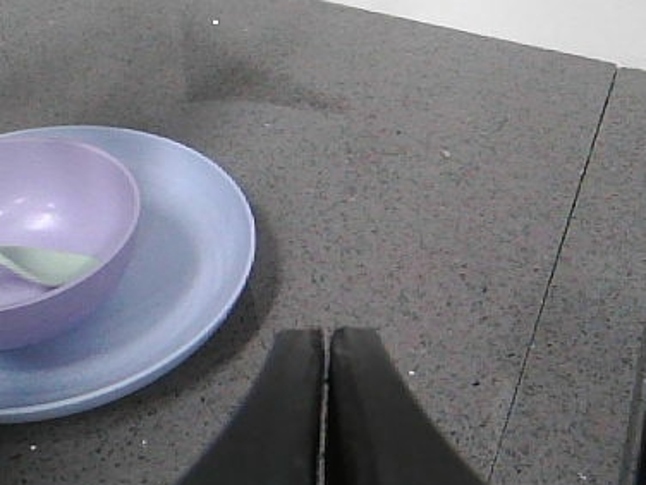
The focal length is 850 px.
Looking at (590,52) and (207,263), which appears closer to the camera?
(207,263)

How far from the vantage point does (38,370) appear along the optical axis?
41.0cm

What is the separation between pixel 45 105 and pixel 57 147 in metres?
0.152

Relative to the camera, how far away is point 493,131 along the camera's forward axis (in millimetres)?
598

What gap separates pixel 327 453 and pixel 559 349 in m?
0.358

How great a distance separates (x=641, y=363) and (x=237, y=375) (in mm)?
201

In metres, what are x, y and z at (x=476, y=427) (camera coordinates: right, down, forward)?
(0.071, 0.085, 0.403)

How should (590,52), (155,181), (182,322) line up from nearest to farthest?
1. (182,322)
2. (155,181)
3. (590,52)

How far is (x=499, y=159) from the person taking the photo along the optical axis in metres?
0.573

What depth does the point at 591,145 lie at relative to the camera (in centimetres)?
58.9

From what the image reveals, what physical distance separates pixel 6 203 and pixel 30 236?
22mm

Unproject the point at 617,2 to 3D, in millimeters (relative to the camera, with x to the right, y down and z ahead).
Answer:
(227, -185, 651)

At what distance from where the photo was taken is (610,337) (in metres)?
0.451

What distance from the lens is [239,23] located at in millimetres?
712

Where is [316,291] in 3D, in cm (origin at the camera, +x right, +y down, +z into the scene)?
(-0.3, 2.6, 46.9)

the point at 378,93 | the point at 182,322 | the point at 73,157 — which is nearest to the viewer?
the point at 182,322

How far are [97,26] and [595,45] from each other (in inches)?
15.94

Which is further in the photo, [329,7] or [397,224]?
[329,7]

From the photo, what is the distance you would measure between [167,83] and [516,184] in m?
0.267

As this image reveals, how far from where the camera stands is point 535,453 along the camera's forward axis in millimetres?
394

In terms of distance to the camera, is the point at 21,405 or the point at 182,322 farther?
the point at 182,322

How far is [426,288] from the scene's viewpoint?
1.557 feet

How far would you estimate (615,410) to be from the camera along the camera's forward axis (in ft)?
1.357
